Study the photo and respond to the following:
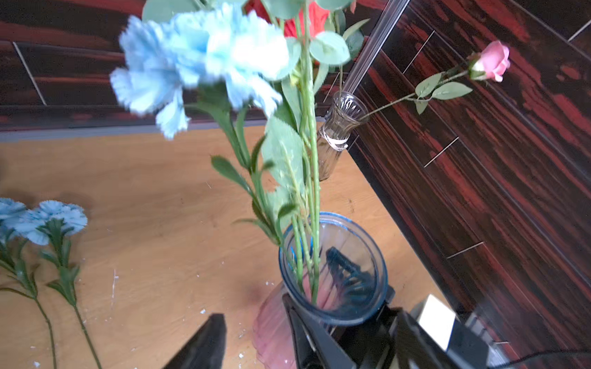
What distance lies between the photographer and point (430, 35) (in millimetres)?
574

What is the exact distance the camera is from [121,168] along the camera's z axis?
47.0 centimetres

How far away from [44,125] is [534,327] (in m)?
1.084

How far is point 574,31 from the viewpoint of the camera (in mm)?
390

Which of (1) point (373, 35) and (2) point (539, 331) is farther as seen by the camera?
(1) point (373, 35)

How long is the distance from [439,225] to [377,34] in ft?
1.764

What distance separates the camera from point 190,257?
1.403 ft

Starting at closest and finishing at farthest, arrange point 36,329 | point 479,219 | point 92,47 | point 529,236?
point 36,329, point 92,47, point 529,236, point 479,219

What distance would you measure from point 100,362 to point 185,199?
0.850 ft

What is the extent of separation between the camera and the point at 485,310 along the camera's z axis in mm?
579

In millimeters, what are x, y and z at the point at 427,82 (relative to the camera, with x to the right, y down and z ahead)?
(256, -184, 448)

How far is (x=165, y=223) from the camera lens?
1.456 feet

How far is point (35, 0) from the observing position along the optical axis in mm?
330

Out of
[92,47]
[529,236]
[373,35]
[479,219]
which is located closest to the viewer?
[92,47]

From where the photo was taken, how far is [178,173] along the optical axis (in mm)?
508

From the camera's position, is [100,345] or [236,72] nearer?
[236,72]

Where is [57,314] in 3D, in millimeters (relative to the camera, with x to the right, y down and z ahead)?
(-324, 167, 328)

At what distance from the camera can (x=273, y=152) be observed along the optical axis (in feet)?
0.480

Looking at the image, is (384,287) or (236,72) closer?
(236,72)

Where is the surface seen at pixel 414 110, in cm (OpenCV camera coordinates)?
(33.0, -19.1, 63.6)

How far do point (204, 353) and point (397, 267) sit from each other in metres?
0.624

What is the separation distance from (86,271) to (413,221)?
0.753m
